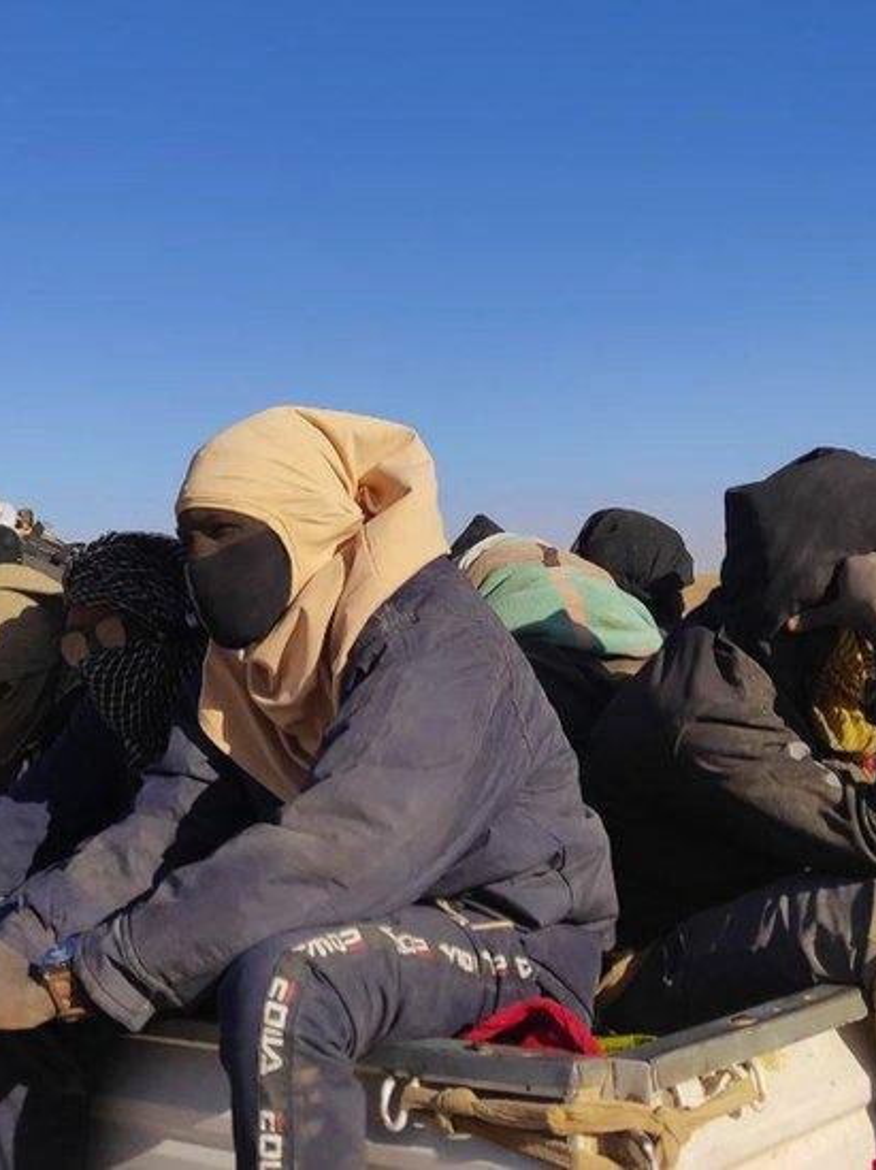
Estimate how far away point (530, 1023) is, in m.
2.38
